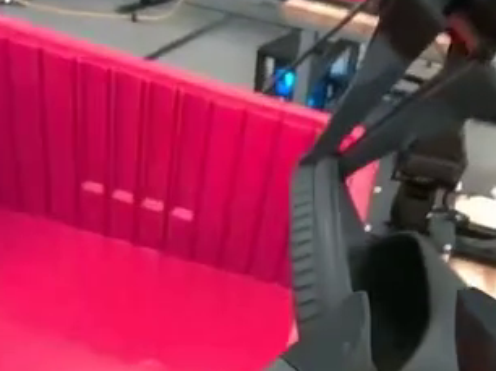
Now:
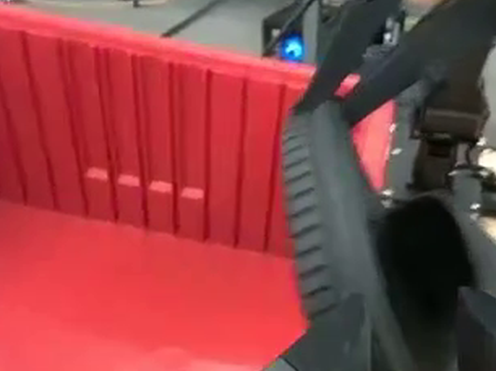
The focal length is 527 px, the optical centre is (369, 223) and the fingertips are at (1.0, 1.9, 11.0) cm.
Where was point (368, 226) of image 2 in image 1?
[348, 256]
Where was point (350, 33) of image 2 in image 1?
[353, 102]
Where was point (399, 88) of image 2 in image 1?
[387, 148]
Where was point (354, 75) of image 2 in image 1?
[352, 136]
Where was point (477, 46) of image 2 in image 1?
[450, 124]
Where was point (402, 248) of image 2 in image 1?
[379, 279]
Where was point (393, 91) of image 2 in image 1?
[381, 150]
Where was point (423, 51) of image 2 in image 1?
[408, 124]
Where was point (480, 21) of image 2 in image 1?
[452, 108]
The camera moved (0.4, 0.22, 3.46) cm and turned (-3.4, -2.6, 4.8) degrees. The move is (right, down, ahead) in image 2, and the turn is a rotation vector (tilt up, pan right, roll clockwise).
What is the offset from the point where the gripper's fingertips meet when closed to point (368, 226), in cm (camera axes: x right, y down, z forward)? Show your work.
Match in image 1: (348, 256)
Lens distortion: small
Without the rotation = (348, 256) rotated by (3.4, 2.6, -4.8) degrees = (373, 225)
Disparity in x = 373 − 368 = 5 px, too small to triangulate
Estimated depth ≈ 14.1 cm
Right of the camera = (x − centre x) × depth / focal length = (368 − 369) × 14.1 / 527 = 0.0 cm
Down from the camera = (y − centre y) × depth / focal length = (226 − 223) × 14.1 / 527 = 0.1 cm
Offset = (right, down, depth) − fingertips = (0.0, 0.1, 14.1) − (1.0, 1.9, 11.0) = (-1.0, -1.8, 3.1) cm
Between the fingers? no
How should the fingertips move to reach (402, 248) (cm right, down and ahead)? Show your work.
Match in image 1: (379, 279)
Lens distortion: small
Without the rotation = (379, 279) rotated by (3.4, 2.6, -4.8) degrees = (406, 246)
Disparity in x = 406 − 402 = 4 px, too small to triangulate
Estimated depth ≈ 17.7 cm
Right of the camera = (x − centre x) × depth / focal length = (402 − 369) × 17.7 / 527 = 1.1 cm
Down from the camera = (y − centre y) × depth / focal length = (248 − 223) × 17.7 / 527 = 0.8 cm
Offset = (right, down, depth) − fingertips = (1.1, 0.8, 17.7) − (1.0, 1.9, 11.0) = (0.1, -1.1, 6.7) cm
Between the fingers? no
